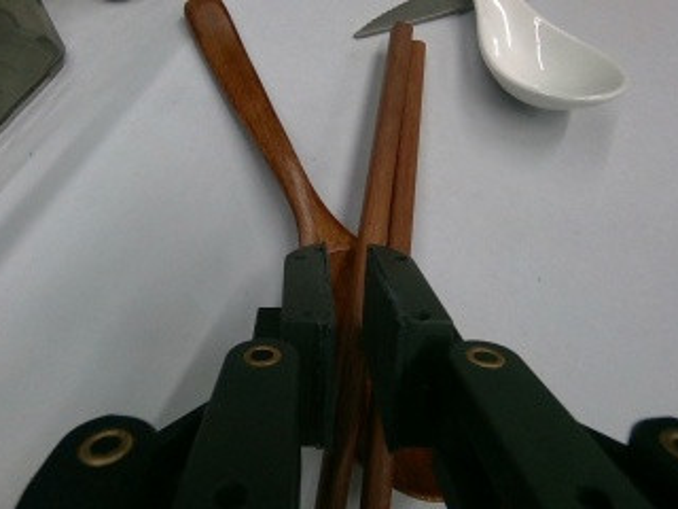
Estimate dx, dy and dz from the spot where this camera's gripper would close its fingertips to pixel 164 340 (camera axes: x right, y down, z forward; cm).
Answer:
(-5.0, 1.7, 1.2)

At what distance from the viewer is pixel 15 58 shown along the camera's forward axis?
14.1 cm

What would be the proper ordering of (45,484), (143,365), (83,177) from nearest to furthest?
1. (45,484)
2. (143,365)
3. (83,177)

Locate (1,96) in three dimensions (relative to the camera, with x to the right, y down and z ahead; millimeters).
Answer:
(-110, -52, 141)

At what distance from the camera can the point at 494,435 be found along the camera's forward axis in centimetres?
5.6

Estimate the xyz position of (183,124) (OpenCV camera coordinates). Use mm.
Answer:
(-55, -46, 157)

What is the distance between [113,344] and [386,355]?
0.275 ft

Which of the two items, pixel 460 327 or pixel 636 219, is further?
pixel 636 219

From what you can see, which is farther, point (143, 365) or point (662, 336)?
point (662, 336)

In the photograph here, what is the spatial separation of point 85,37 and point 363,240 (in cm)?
13.8

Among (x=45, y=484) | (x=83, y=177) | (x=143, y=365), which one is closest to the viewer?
(x=45, y=484)

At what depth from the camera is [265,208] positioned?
14.8 centimetres

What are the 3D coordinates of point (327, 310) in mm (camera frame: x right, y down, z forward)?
(-2, 10, 79)

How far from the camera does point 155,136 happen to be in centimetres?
15.4

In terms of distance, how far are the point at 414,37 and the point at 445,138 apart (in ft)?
0.167

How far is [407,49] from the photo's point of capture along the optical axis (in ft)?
0.569

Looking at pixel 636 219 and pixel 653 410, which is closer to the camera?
pixel 653 410

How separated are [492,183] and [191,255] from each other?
104 millimetres

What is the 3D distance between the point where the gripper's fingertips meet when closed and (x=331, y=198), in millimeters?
46

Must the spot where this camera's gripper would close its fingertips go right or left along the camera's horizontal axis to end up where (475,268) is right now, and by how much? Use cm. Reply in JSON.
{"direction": "right", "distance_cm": 4.1}

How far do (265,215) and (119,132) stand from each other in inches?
2.36

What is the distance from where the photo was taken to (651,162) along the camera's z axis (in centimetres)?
17.4

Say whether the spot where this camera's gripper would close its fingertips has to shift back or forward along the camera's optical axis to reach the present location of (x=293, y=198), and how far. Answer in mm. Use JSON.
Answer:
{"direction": "forward", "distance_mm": 30}

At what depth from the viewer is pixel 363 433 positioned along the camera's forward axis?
94mm

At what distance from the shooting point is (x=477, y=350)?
73 millimetres

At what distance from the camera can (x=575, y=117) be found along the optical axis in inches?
7.06

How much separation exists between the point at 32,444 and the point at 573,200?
17.9cm
